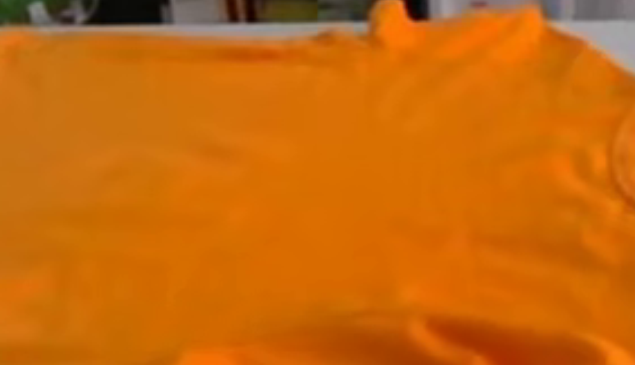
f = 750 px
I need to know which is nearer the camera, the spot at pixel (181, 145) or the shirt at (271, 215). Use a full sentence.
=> Of the shirt at (271, 215) and the spot at pixel (181, 145), the one nearer the lens is the shirt at (271, 215).
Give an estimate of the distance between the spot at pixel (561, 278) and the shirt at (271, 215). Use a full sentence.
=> The straight-line distance between the spot at pixel (561, 278) and the shirt at (271, 215) is 0.15 m.
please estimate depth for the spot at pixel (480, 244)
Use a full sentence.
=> The spot at pixel (480, 244) appears at a camera distance of 0.33 m.
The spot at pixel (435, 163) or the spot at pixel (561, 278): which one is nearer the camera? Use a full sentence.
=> Depth-wise, of the spot at pixel (435, 163) and the spot at pixel (561, 278), the nearer is the spot at pixel (561, 278).
